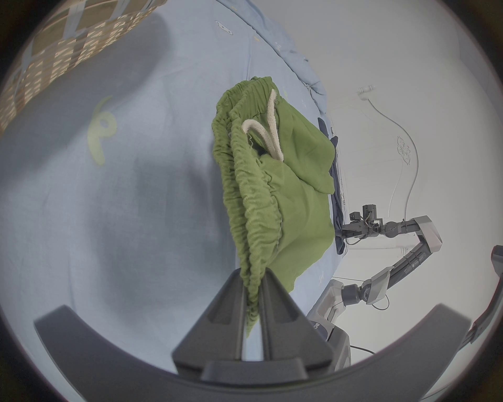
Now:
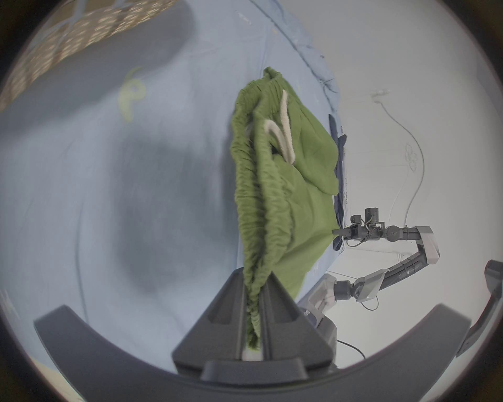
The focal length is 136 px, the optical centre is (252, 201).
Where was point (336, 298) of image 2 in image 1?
[345, 304]
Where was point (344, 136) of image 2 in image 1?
[335, 137]
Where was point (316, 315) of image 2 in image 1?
[326, 327]
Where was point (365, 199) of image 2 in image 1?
[363, 198]
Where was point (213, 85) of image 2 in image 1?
[193, 105]
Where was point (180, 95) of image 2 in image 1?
[156, 121]
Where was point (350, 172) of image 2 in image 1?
[345, 173]
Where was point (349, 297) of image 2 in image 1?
[358, 301]
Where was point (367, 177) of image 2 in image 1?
[362, 176]
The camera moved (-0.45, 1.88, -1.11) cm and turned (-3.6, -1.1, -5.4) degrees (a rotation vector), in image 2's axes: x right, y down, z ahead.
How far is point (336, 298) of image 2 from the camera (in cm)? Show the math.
In image 1: (345, 304)
Lens distortion: too large to triangulate
Depth: about 40.8 cm
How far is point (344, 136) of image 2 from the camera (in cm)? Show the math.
In image 1: (335, 137)
Lens distortion: too large to triangulate
Depth: about 71.0 cm
